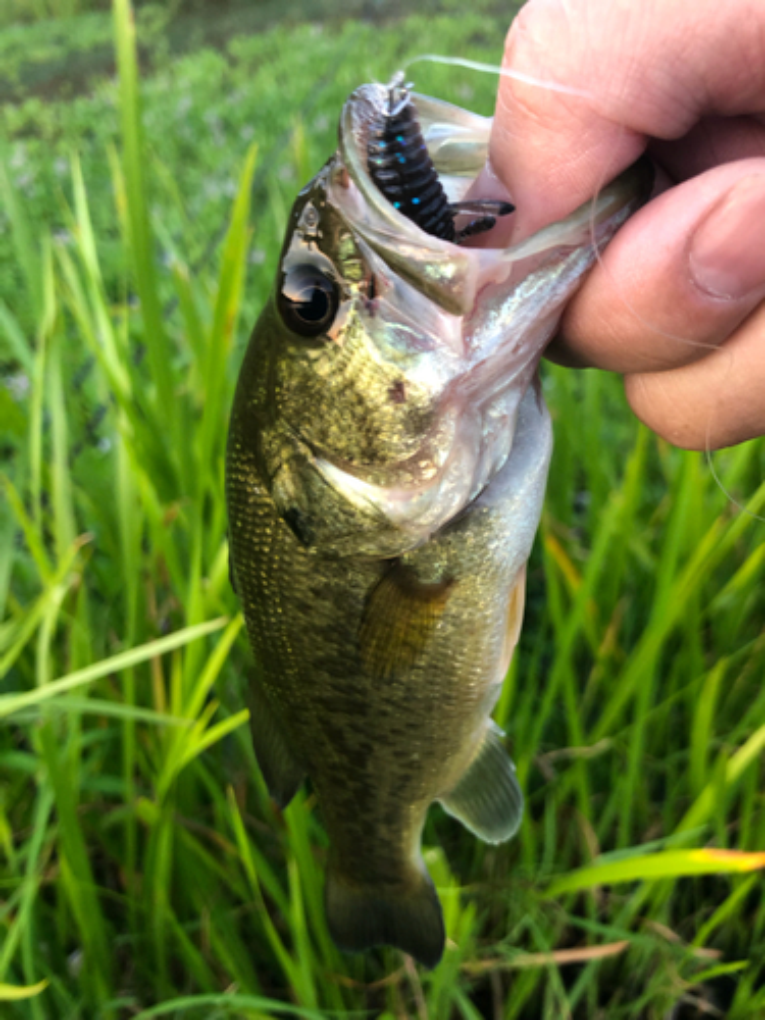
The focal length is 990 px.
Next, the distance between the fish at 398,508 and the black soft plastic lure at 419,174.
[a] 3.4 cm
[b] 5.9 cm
[b] 5.9 cm
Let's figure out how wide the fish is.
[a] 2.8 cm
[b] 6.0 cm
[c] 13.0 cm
[b] 6.0 cm
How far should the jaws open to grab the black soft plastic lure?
0.9 cm
